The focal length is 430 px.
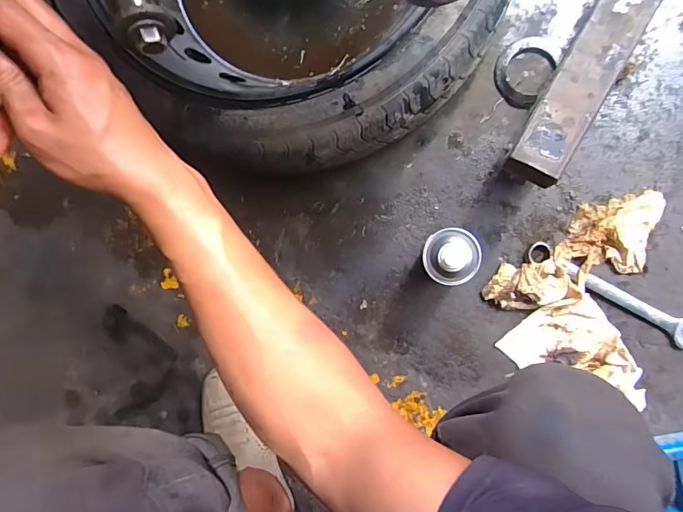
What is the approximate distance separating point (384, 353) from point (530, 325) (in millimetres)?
223

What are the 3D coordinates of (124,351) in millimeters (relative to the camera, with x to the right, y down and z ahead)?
(-350, 156, 744)

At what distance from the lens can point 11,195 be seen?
76.6 centimetres

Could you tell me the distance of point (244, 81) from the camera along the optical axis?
64.9 cm

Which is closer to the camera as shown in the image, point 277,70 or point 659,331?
point 659,331

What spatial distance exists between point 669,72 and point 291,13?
54.3 centimetres

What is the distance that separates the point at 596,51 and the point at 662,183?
24.1 centimetres

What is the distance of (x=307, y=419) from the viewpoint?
308mm

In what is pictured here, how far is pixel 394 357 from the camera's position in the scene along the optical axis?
651 millimetres

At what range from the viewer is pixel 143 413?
2.400ft

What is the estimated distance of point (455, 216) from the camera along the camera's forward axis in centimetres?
62.1

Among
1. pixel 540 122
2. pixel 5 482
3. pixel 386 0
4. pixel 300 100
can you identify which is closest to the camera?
pixel 5 482

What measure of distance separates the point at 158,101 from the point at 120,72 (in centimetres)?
5.2

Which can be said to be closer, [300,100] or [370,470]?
[370,470]

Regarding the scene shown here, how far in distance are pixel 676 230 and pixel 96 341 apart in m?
0.90

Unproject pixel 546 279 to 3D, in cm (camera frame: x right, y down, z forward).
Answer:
(28.7, 3.3, 57.4)

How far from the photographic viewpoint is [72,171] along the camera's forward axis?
29.5cm

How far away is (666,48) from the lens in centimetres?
55.4

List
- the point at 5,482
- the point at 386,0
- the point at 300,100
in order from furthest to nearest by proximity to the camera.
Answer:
1. the point at 386,0
2. the point at 300,100
3. the point at 5,482

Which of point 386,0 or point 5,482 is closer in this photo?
point 5,482

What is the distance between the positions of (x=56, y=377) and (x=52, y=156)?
62.4 centimetres

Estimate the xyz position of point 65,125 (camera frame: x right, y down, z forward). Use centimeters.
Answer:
(-16.6, -7.9, 28.0)

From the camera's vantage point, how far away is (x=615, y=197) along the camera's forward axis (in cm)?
57.4
